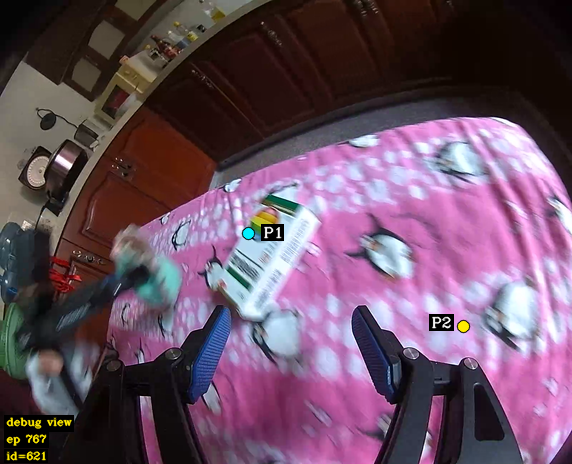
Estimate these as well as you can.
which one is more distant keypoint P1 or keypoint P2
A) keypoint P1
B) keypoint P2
A) keypoint P1
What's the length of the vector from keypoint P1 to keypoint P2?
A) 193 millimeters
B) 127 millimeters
A) 193 millimeters
